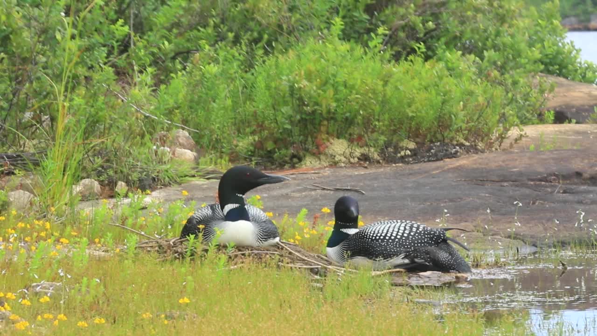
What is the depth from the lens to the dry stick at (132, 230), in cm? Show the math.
Edges: (110, 223), (155, 239)
Actual span parallel to the image plane ≈ 40.4 cm
Apparent span = √((155 - 110)² + (239 - 223)²) = 48 px
Focal length ≈ 1890 px
Depth = focal length · actual span / apparent span = 1890 · 40.4 / 48 = 1590.8 cm
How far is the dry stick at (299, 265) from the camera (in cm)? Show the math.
Edges: (278, 265), (320, 266)
Actual span parallel to the image plane ≈ 34.1 cm
Apparent span = √((320 - 278)² + (266 - 265)²) = 42 px
Depth = focal length · actual span / apparent span = 1890 · 34.1 / 42 = 1534.5 cm
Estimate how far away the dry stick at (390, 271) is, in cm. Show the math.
Edges: (371, 273), (405, 269)
Actual span parallel to the image plane ≈ 27.5 cm
Apparent span = √((405 - 371)² + (273 - 269)²) = 34 px
Depth = focal length · actual span / apparent span = 1890 · 27.5 / 34 = 1528.7 cm
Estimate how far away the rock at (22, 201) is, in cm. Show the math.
Edges: (7, 197), (34, 197)
Actual span parallel to the image plane ≈ 27.3 cm
Apparent span = 34 - 7 = 27 px
Depth = focal length · actual span / apparent span = 1890 · 27.3 / 27 = 1911.0 cm
